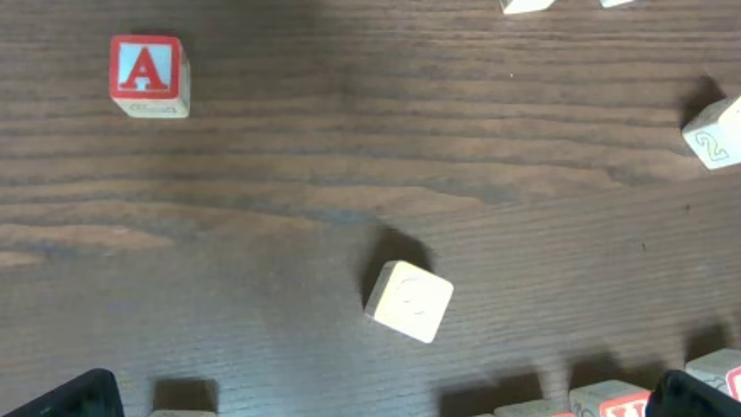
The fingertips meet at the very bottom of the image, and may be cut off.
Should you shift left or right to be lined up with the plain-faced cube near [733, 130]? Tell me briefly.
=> The plain-faced cube near [733, 130]? right.
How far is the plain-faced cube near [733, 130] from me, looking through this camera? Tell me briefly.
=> That's 29.8 centimeters.
